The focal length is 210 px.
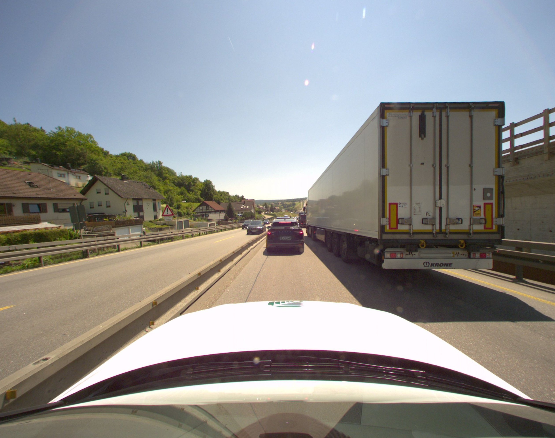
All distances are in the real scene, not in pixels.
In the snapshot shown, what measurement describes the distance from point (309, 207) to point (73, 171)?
81.3m

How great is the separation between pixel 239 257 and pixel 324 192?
17.3 feet

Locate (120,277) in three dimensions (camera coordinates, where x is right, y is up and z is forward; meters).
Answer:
(-4.54, -1.69, 6.37)

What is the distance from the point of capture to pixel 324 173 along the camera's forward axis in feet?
35.4

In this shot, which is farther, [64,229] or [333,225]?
[64,229]

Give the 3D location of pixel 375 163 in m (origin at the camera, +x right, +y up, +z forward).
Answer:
(2.16, 1.18, 4.60)

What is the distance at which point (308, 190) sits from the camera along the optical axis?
17.5 m

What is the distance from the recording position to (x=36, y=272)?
764 centimetres

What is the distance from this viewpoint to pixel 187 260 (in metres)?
8.92

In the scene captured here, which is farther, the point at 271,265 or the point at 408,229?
the point at 271,265

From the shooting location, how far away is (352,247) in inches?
265

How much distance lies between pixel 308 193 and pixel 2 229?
104 ft

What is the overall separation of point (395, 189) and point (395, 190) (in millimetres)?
346

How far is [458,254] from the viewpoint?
4291 mm

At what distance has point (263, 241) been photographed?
51.2ft

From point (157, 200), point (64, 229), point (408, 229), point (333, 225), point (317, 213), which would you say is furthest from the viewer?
point (157, 200)

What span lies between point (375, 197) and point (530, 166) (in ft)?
26.4

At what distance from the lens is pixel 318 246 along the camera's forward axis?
40.3ft

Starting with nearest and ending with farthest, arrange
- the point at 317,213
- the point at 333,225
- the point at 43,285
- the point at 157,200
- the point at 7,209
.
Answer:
the point at 43,285 < the point at 333,225 < the point at 317,213 < the point at 7,209 < the point at 157,200

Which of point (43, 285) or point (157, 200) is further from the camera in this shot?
point (157, 200)

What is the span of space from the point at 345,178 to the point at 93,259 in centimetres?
1141

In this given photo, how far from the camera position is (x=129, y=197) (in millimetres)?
48208

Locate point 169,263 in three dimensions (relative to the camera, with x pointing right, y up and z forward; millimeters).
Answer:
(-4057, -1686, 8272)
